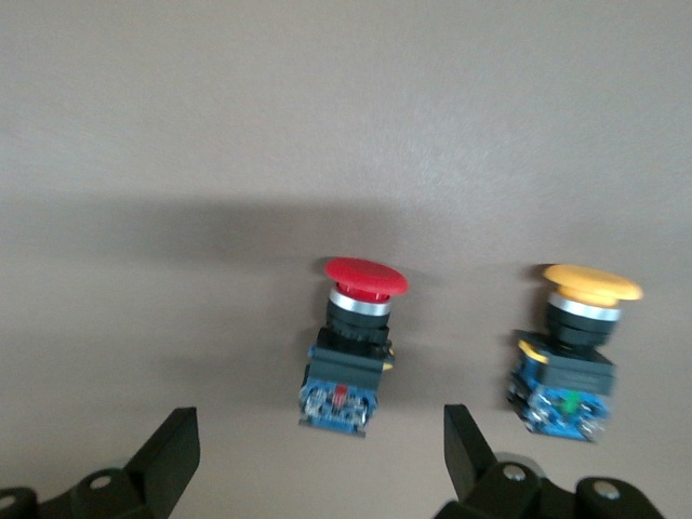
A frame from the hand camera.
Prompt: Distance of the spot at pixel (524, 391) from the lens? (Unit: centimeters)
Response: 19.9 cm

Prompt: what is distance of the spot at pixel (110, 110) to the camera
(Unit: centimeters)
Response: 19.4 cm

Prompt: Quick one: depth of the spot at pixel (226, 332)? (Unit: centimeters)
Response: 21.2 cm

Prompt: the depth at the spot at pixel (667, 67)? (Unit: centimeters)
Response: 19.0 cm

